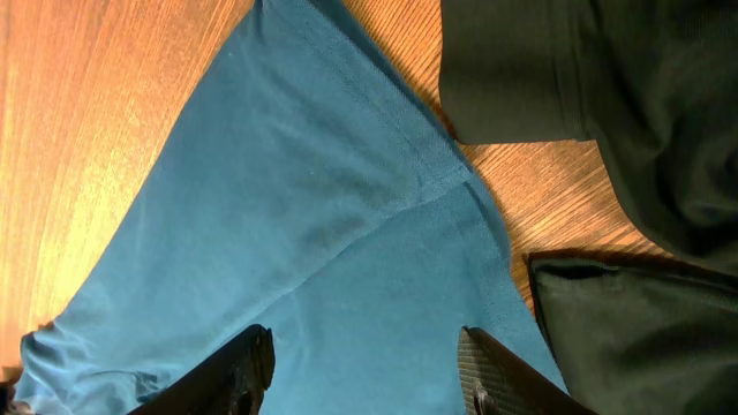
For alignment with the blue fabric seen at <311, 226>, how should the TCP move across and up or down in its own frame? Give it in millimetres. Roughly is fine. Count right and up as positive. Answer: (-41, -59)
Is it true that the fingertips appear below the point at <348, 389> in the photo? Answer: no
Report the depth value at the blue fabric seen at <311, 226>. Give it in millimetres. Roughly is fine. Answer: 281
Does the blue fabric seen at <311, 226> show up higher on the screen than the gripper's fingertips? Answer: yes
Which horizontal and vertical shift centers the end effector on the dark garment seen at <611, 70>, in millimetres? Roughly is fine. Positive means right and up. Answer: (110, 57)
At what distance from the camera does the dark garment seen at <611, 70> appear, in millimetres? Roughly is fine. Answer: 166
